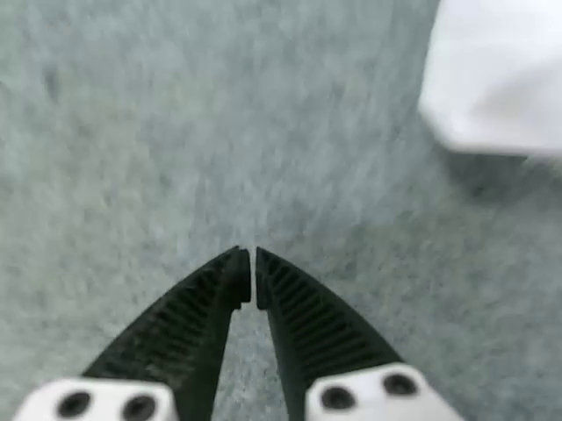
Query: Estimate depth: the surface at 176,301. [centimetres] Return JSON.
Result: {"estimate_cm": 10.3}
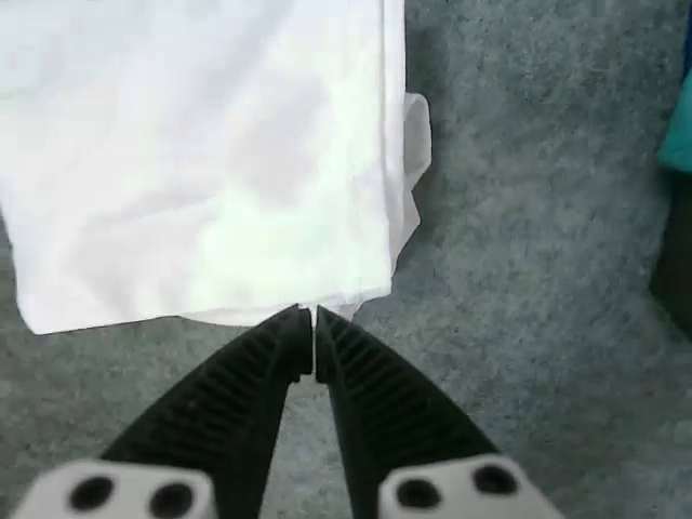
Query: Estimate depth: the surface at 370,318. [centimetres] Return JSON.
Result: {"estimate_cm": 23.7}
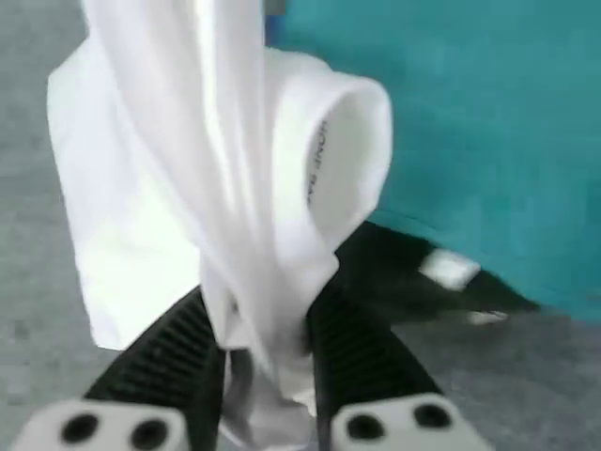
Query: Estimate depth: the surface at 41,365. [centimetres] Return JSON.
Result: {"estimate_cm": 23.7}
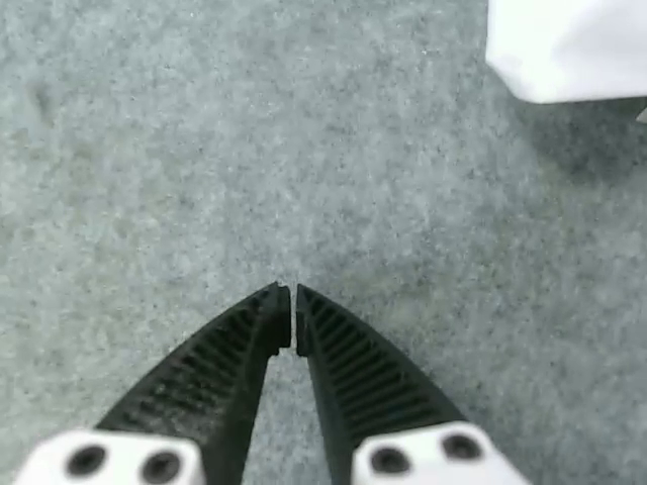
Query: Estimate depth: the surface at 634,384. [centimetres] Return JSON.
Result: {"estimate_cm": 13.5}
